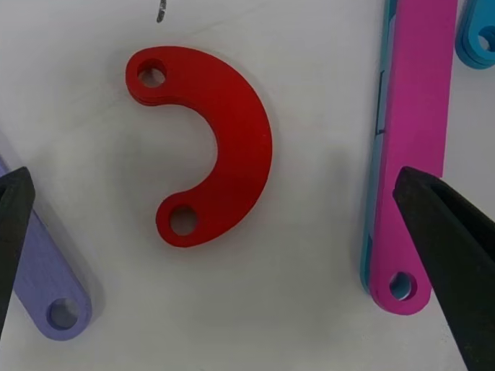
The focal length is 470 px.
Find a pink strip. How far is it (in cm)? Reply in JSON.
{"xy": [426, 12], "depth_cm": 16.0}
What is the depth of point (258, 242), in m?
0.16
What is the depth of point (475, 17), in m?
0.17
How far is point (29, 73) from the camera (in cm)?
16.4
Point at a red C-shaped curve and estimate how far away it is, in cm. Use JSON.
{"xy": [204, 86], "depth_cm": 15.9}
